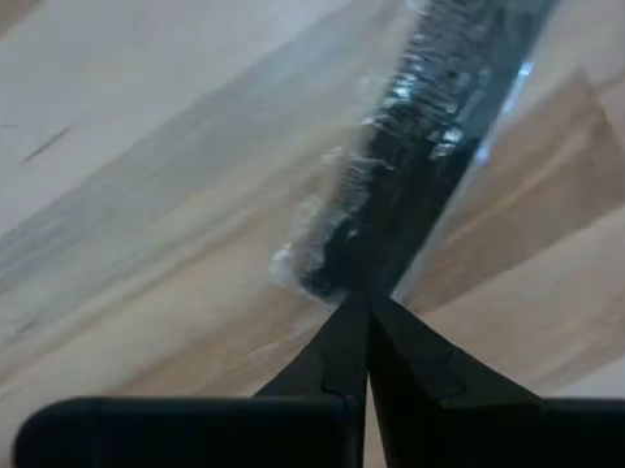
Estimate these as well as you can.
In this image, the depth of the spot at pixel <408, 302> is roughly 127 millimeters.
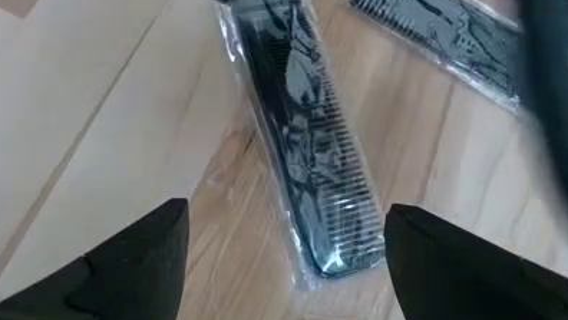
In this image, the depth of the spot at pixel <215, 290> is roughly 152 millimeters.
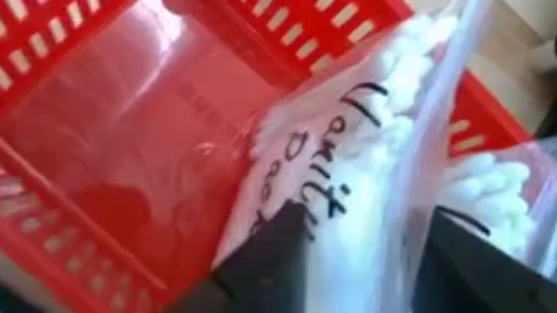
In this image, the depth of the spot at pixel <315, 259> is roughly 111 millimeters.
